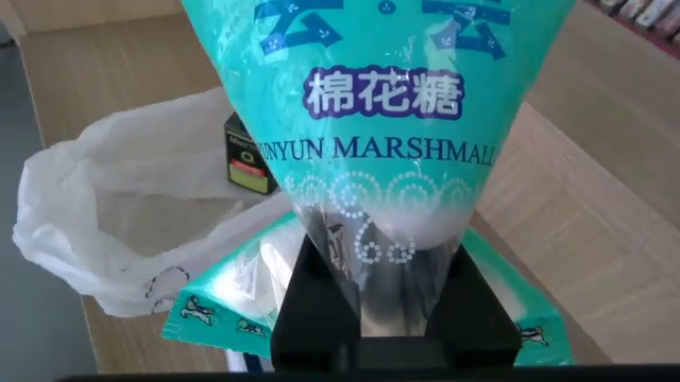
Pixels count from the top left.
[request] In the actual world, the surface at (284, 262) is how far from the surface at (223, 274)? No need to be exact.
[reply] Roughly 21 millimetres
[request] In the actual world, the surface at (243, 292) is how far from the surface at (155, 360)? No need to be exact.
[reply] Roughly 305 millimetres
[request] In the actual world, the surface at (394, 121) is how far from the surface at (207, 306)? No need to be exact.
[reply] Roughly 83 millimetres
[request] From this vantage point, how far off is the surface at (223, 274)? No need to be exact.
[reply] Roughly 106 millimetres
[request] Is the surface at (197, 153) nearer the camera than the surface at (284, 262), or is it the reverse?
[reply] The surface at (284, 262)
